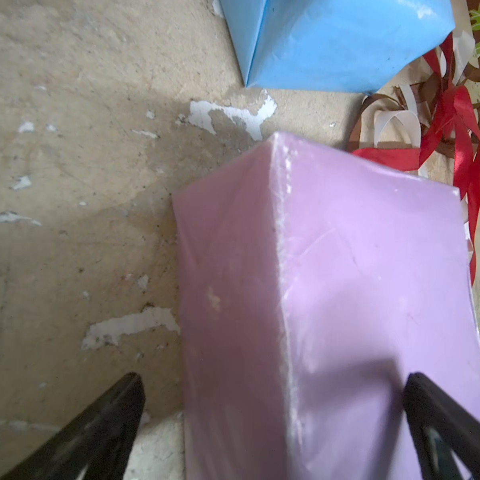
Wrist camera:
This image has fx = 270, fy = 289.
From this vantage point, how far off is the lilac gift box @ x=326, y=294? Use m. 0.079
Exercise: find the lateral displacement from the fingertips to the red ribbon @ x=454, y=112. Use m. Count right as positive. 0.190
What's the remaining forward stroke to the red ribbon @ x=454, y=112? Use m. 0.252
side-to-side offset of the lilac gift box @ x=326, y=294 from fingertips
Use m. Positive means right. 0.014
